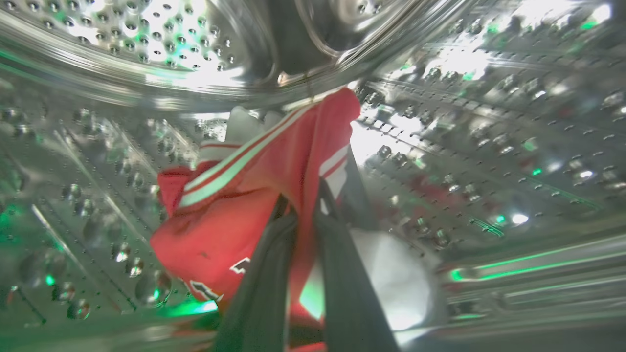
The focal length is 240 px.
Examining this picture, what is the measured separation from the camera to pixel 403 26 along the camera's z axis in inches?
11.04

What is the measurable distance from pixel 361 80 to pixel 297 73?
3.40 inches

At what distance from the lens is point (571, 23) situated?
18.3 centimetres

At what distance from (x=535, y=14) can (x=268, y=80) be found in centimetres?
28.6

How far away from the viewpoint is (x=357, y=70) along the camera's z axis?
12.54 inches

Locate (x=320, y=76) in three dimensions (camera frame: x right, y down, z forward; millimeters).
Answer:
(12, -127, 326)

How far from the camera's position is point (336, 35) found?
289mm

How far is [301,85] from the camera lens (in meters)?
0.328

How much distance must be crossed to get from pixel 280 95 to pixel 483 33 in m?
0.238

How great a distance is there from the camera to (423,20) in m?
0.270

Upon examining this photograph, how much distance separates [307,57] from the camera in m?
0.309

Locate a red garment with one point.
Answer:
(244, 196)

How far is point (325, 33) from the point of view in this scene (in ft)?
0.930

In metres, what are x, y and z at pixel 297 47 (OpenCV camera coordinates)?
(-0.017, -0.151, 0.295)
